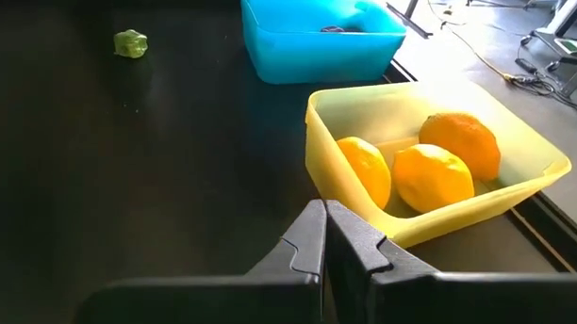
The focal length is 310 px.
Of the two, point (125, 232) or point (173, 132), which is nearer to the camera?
point (125, 232)

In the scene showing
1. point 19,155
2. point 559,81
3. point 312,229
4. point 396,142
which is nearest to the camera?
point 312,229

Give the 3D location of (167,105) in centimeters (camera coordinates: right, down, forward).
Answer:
(-12.1, -5.6, 31.1)

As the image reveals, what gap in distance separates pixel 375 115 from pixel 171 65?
243mm

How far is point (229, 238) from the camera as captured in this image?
22.3 centimetres

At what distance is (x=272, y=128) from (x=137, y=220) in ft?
0.487

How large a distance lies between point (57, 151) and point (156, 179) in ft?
0.282

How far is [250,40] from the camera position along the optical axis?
1.218 feet

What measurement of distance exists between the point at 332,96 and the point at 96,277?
0.683 feet

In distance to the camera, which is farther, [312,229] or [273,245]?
[273,245]

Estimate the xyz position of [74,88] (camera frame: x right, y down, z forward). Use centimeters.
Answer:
(-21.3, -7.4, 31.1)

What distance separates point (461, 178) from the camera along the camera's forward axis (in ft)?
0.755

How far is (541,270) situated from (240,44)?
1.344 ft

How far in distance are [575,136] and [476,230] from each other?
94.96 inches

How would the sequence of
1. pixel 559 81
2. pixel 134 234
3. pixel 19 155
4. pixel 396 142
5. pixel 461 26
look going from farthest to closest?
1. pixel 461 26
2. pixel 559 81
3. pixel 396 142
4. pixel 19 155
5. pixel 134 234

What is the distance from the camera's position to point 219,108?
321mm

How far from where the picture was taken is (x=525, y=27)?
130.90 inches

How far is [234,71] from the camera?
1.224 feet

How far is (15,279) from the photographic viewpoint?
0.610 feet

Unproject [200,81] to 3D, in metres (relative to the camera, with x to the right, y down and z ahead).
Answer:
(-0.099, -0.091, 0.349)

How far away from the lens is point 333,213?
3.57 inches

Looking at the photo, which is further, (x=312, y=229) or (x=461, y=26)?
(x=461, y=26)

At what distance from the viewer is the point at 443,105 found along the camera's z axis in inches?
12.05
